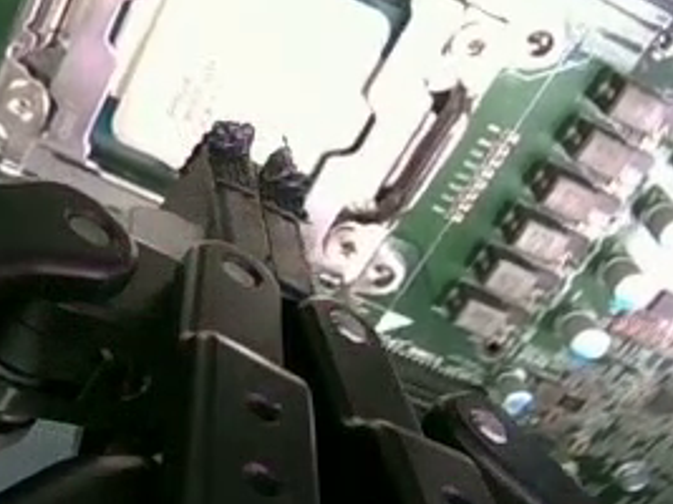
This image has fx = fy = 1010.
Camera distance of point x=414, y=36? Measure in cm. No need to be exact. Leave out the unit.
18
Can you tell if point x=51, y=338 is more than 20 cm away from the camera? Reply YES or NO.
NO
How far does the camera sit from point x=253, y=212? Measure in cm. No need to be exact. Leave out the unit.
15
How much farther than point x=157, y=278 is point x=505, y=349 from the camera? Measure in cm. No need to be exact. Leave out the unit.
11
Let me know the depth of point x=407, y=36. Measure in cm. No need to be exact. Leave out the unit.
18
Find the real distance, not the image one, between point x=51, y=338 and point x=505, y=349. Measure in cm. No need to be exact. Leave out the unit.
14
